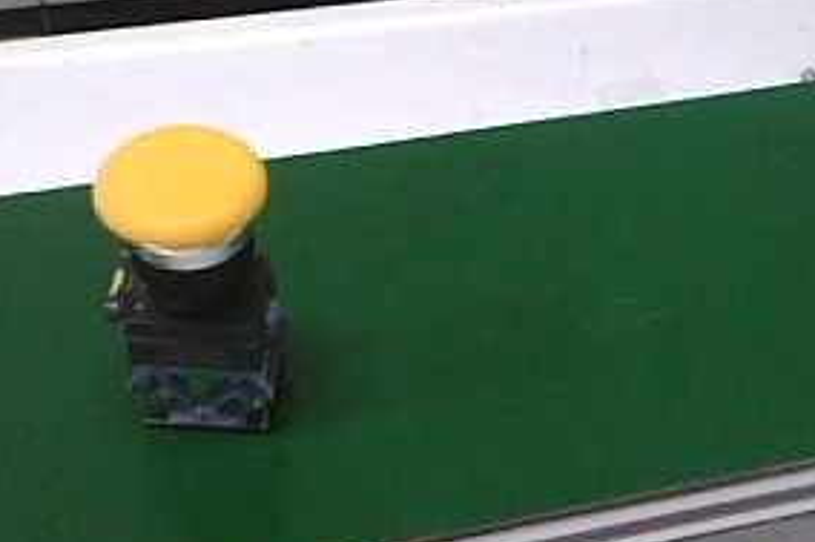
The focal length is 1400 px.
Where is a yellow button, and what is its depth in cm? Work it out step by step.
Pixel: (185, 184)
Edges: (96, 187), (265, 187)
Apparent size = 265 - 96 = 169 px
Real size: about 3.6 cm
Depth = focal length * real size / apparent size = 1400 * 3.6 / 169 = 29.8 cm
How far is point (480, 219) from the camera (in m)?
0.42
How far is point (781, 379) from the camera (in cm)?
38.2
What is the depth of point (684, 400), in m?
0.38
